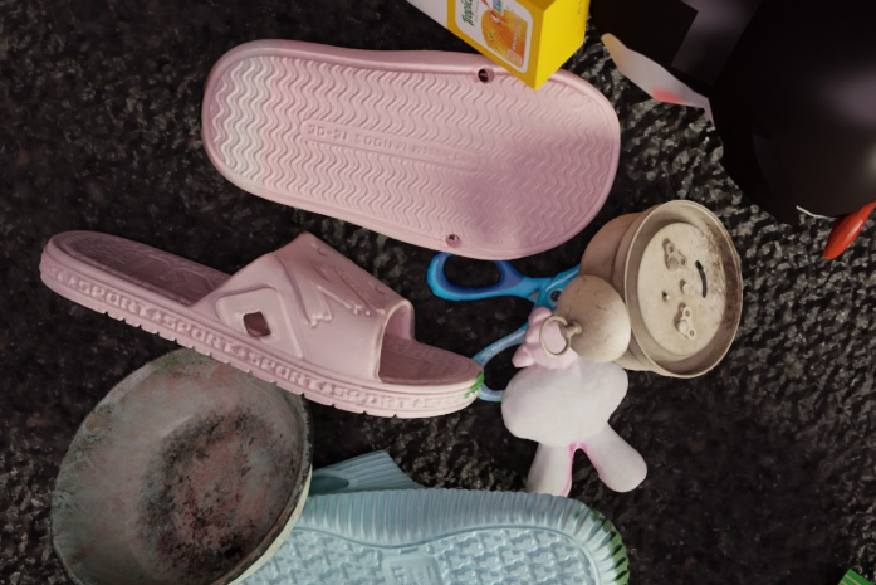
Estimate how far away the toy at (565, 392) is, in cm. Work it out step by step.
Edge pixels: (544, 308), (544, 494)
Actual size: about 10.6 cm
Size in pixels = 494 - 308 = 186 px
Focal length: about 1150 px
Depth = focal length * actual size / size in pixels = 1150 * 10.6 / 186 = 65.5 cm
